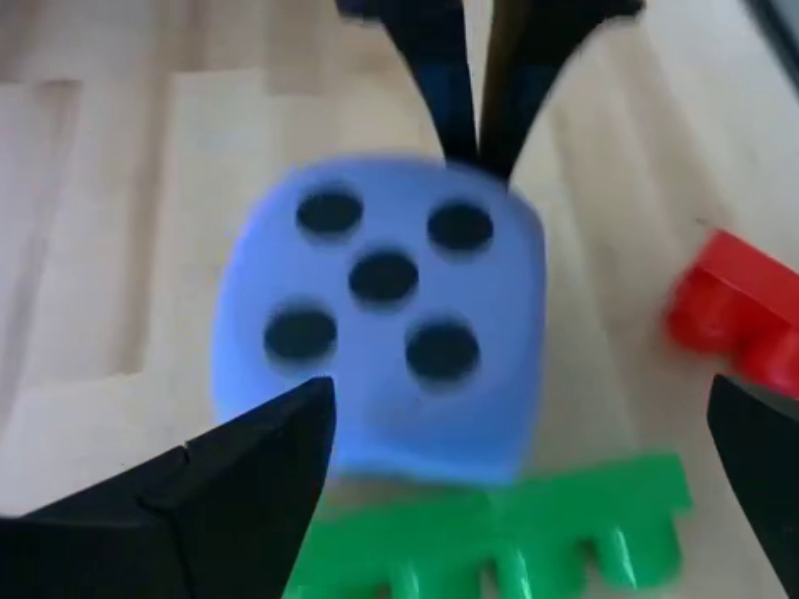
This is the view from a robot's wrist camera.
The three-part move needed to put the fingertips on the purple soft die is 3.2 cm left, 1.8 cm up and 2.4 cm forward.
